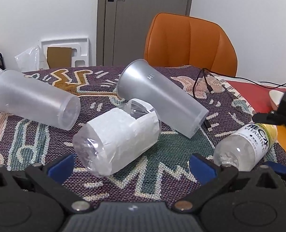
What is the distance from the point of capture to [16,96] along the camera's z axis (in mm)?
219

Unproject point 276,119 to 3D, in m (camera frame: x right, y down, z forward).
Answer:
(0.161, 0.005, 0.167)

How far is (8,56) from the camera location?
1.228 m

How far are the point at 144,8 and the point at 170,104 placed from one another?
140.4cm

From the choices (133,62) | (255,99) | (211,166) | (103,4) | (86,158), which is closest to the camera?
(211,166)

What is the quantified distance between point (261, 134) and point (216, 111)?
0.141m

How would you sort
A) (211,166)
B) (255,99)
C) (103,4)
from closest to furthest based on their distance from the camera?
(211,166) < (255,99) < (103,4)

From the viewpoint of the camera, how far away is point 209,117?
1.047 ft

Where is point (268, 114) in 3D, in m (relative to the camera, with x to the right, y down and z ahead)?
(0.159, -0.001, 0.178)

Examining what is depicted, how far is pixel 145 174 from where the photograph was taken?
207 millimetres

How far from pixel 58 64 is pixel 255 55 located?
4.997 ft

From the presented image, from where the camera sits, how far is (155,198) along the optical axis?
0.183 meters

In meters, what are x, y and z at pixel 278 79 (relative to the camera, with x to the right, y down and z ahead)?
(0.695, -0.181, 0.681)

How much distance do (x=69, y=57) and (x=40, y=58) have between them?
264 millimetres

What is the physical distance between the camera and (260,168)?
3.34 inches

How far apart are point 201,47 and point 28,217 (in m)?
0.810

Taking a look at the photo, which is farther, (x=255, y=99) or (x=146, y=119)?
(x=255, y=99)

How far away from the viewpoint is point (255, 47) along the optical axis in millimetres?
800

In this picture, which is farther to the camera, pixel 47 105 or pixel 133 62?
pixel 133 62

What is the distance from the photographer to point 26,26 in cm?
114.1

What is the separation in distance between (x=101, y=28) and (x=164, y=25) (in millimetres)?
939

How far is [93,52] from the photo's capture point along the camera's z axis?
1.469m

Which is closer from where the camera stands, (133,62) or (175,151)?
(175,151)
